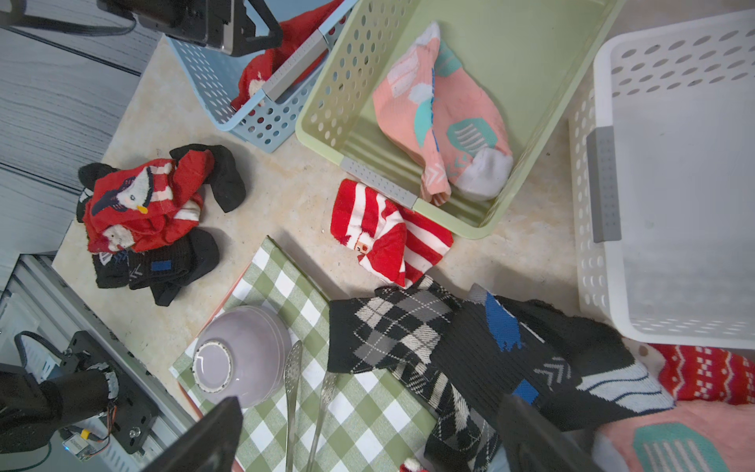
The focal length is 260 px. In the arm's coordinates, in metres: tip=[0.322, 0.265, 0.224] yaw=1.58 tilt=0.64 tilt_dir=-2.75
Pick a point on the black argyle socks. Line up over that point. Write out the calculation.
Black argyle socks: at (392, 327)
Going straight down, the gripper lands at: (420, 329)
Error right in the image ≈ -0.027 m
Error up in the image ≈ 0.001 m
Image right, in the arm's axes = (cos(yaw), sin(yaw)) = (cos(1.58), sin(1.58)) = (-0.009, 1.000)
Image up, in the arm's axes = (-sin(yaw), cos(yaw)) = (-1.000, -0.009)
Move = error right · image right + error up · image up = -0.027 · (-0.009, 1.000) + 0.001 · (-1.000, -0.009) = (-0.001, -0.027) m
Goal = tip + move = (0.322, 0.265) + (-0.001, -0.027) = (0.321, 0.238) m
Distance to move = √((-0.001)² + (-0.027)²) = 0.027 m
Lined up before the move (within 0.02 m)? 0.027 ≥ 0.02, so no
